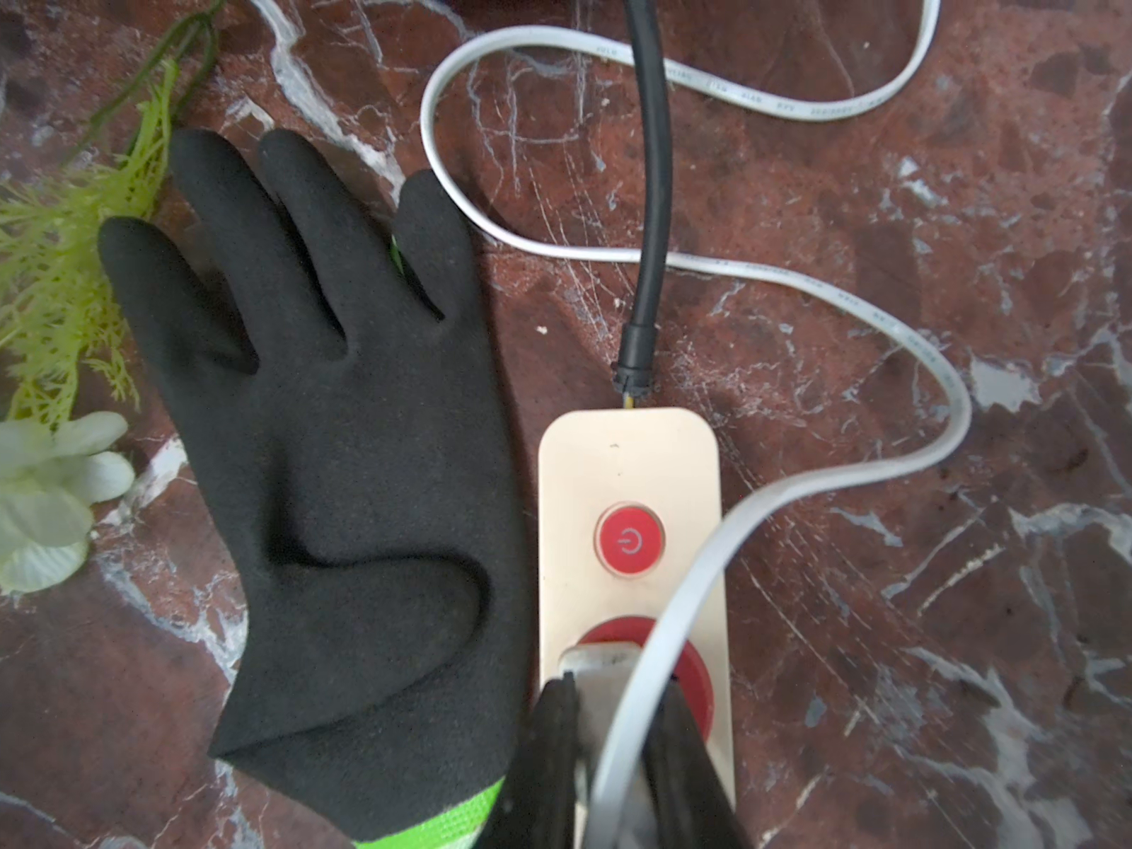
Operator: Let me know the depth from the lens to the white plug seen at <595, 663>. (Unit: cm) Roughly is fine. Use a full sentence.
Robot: The white plug seen at <595, 663> sits 9 cm from the camera.
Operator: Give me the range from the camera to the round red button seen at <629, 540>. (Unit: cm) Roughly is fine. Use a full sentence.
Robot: From the viewpoint of this photo, the round red button seen at <629, 540> is 12 cm away.
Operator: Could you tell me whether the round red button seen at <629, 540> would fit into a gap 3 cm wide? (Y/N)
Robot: Y
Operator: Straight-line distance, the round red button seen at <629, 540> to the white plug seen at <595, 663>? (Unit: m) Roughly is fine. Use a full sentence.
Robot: Between the round red button seen at <629, 540> and the white plug seen at <595, 663>, the distance is 0.03 m.
